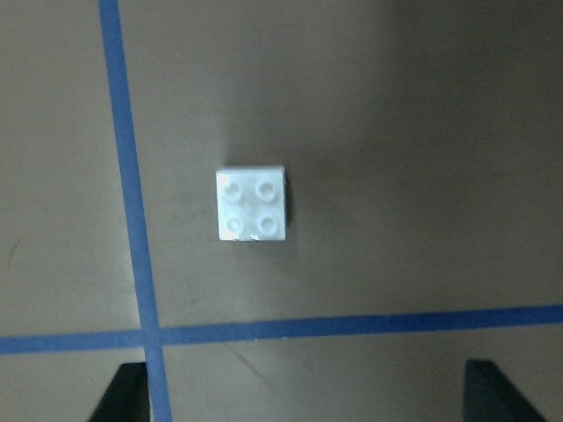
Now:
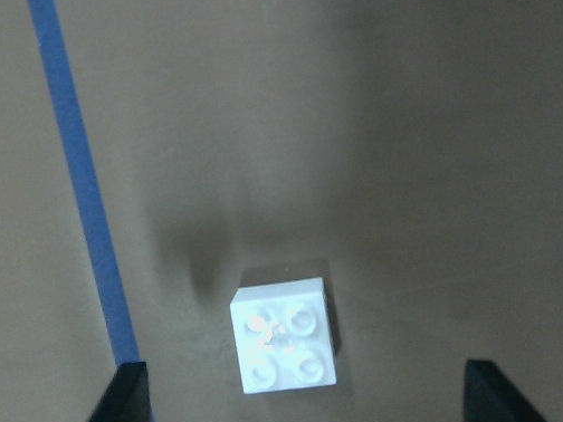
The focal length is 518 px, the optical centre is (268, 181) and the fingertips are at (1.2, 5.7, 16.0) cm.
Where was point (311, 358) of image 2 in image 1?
[269, 218]
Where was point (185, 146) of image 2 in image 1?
[196, 53]
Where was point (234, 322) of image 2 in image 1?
[217, 186]
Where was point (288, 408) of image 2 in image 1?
[249, 259]
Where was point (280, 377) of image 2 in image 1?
[246, 229]
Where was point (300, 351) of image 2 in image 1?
[261, 212]
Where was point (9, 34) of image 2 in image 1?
out of view
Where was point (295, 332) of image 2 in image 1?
[260, 197]
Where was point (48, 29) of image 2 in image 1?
out of view
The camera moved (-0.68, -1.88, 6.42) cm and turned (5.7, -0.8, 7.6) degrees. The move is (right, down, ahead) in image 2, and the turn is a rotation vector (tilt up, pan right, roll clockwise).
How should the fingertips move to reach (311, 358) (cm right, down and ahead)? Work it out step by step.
Same point in image 1: (269, 218)
Lens distortion: small
With the camera's turn undone = (269, 218) rotated by (-5.7, 0.8, -7.6) degrees = (285, 269)
Disparity in y = 269 - 358 = -89 px
Pixels from centre = 269 - 181 = 88 px
Depth = (focal length * move down - pixels from centre * move ahead) / disparity = (518 * (-1.88) - 88 * 6.42) / (-89) = (-973.84 - 564.96) / (-89) = -1538.8 / (-89) = 17.3 cm
Right of the camera = (x - centre x) * depth / focal length = (311 - 268) * 17.3 / 518 = 1.4 cm
Down from the camera = (y - centre y) * depth / focal length = (358 - 181) * 17.3 / 518 = 5.9 cm
Offset = (right, down, depth) - fingertips = (1.4, 5.9, 17.3) - (1.2, 5.7, 16.0) = (0.2, 0.2, 1.3) cm
Would the fingertips close on that exact spot? maybe
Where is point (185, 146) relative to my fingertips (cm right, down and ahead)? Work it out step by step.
Same point in image 1: (196, 53)
Lens distortion: small
With the camera's turn undone = (196, 53) rotated by (-5.7, 0.8, -7.6) degrees = (192, 116)
Disparity in y = 116 - 146 = -30 px
Pixels from centre = 116 - 181 = -65 px
Depth = (focal length * move down - pixels from centre * move ahead) / disparity = (518 * (-1.88) - (-65) * 6.42) / (-30) = (-973.84 - (-417.3)) / (-30) = -556.54 / (-30) = 18.6 cm
Right of the camera = (x - centre x) * depth / focal length = (185 - 268) * 18.6 / 518 = -3.0 cm
Down from the camera = (y - centre y) * depth / focal length = (146 - 181) * 18.6 / 518 = -1.3 cm
Offset = (right, down, depth) - fingertips = (-3.0, -1.3, 18.6) - (1.2, 5.7, 16.0) = (-4.2, -7.0, 2.6) cm
Would the fingertips close on that exact spot? no
